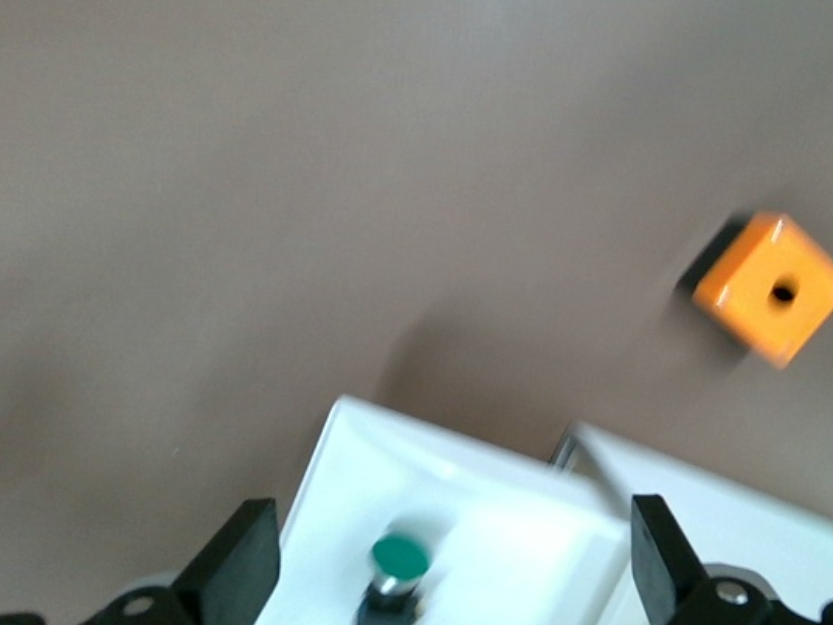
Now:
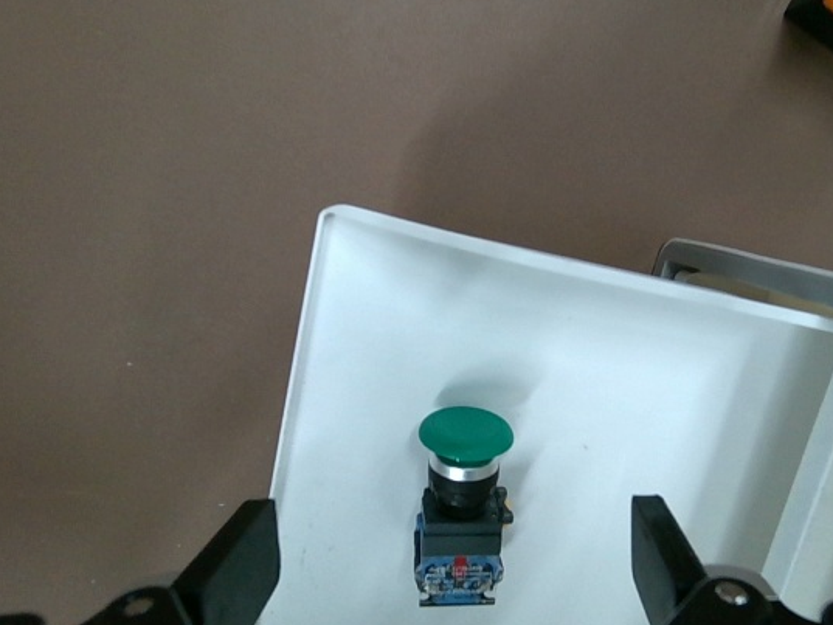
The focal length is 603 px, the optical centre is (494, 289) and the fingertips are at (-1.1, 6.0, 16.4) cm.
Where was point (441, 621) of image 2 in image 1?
out of view
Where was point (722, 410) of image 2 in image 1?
[573, 569]
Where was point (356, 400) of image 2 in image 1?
[333, 520]
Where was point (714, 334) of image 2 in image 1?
[575, 520]
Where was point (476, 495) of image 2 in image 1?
[399, 599]
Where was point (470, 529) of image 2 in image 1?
[393, 617]
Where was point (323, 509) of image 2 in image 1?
[298, 590]
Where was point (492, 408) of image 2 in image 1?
[419, 543]
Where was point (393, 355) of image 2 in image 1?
[362, 495]
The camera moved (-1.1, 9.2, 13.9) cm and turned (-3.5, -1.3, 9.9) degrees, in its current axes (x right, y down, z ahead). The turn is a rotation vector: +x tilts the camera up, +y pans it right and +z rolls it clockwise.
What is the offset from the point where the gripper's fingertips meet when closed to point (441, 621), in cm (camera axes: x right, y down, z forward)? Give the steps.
In image 1: out of view, so can't triangulate
Depth: about 28.3 cm
Right of the camera: about -2.5 cm
Down from the camera: about 15.8 cm
Offset = (right, down, depth) - fingertips = (-2.5, 15.8, 28.3) - (-1.1, 6.0, 16.4) = (-1.4, 9.8, 11.9) cm
Between the fingers? no
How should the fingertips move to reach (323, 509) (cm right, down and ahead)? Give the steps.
In image 1: (298, 590)
Lens distortion: small
Corrected for the turn = (298, 590) rotated by (3.5, 1.3, -9.9) degrees = (368, 570)
Parallax in y = 570 - 509 = 61 px
Pixels from centre = 570 - 289 = 281 px
Depth = (focal length * move down - pixels from centre * move ahead) / parallax = (603 * 9.2 - 281 * 13.9) / 61 = (5547.6 - 3905.9) / 61 = 1641.7 / 61 = 26.9 cm
Right of the camera = (x - centre x) * depth / focal length = (323 - 494) * 26.9 / 603 = -7.6 cm
Down from the camera = (y - centre y) * depth / focal length = (509 - 289) * 26.9 / 603 = 9.8 cm
Offset = (right, down, depth) - fingertips = (-7.6, 9.8, 26.9) - (-1.1, 6.0, 16.4) = (-6.5, 3.8, 10.5) cm
Between the fingers? no
